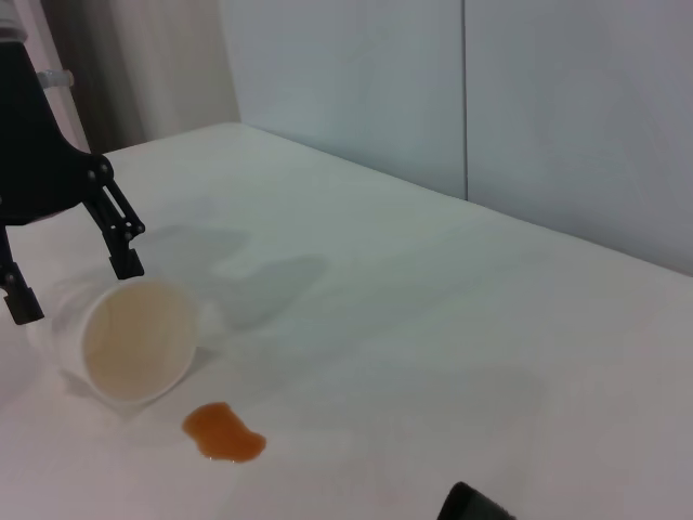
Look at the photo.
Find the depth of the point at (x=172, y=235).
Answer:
58.9 cm from the camera.
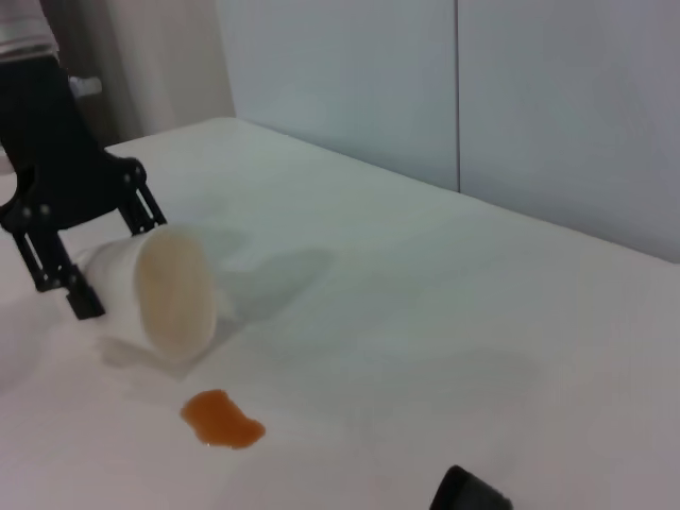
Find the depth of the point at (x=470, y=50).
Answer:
52.0 cm from the camera.
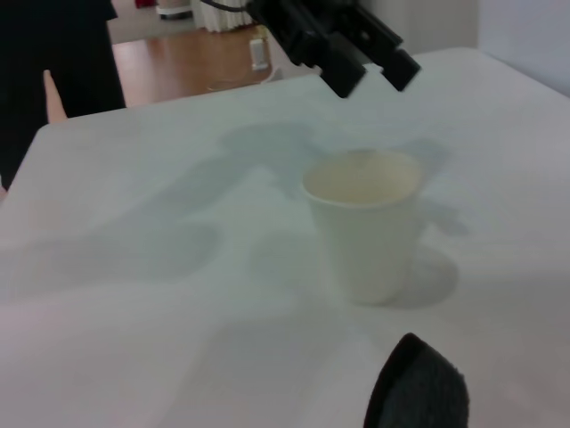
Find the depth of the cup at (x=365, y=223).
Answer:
31.0 cm from the camera.
